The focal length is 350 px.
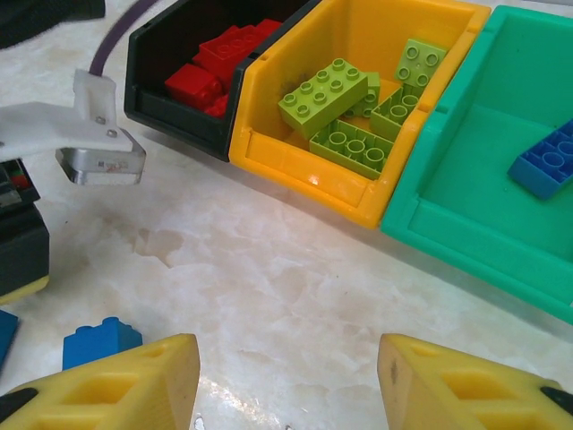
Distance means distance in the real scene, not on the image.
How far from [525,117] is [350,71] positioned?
0.151 metres

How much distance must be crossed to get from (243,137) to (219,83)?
0.319ft

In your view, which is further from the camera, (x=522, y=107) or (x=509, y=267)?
(x=522, y=107)

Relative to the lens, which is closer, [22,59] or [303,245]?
[303,245]

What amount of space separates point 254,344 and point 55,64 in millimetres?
428

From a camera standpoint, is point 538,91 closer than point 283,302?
No

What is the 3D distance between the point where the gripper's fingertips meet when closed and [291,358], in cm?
12.6

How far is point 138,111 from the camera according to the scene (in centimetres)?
30.1

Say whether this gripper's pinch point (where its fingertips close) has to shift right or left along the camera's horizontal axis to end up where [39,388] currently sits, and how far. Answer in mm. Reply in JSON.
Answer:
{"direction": "left", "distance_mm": 46}

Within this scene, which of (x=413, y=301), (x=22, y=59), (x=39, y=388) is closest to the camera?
(x=39, y=388)

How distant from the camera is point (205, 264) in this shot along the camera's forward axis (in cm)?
25.1

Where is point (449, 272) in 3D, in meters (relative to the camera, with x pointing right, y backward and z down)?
(0.106, -0.228, 0.035)

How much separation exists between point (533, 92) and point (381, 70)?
12.2 centimetres

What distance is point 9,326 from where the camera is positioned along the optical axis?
0.764 feet

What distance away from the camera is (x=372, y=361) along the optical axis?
204 millimetres

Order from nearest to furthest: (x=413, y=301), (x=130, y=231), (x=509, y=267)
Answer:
(x=509, y=267), (x=413, y=301), (x=130, y=231)

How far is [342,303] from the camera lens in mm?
225

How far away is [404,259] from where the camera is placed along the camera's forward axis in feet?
0.777

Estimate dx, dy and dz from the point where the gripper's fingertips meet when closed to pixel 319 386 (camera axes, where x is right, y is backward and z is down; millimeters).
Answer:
(18, -107, 60)

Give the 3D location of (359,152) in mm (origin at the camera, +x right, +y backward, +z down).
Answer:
(54, -260, -49)

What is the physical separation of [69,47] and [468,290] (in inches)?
20.48

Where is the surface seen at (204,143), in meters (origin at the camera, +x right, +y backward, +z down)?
(-0.063, -0.271, -0.058)

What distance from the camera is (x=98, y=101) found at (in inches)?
8.20

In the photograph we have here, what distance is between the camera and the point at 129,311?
238 mm

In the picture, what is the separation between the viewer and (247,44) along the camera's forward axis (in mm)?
322

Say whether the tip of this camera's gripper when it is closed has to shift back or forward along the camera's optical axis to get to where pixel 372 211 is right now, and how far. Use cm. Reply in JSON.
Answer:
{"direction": "forward", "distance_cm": 12.2}
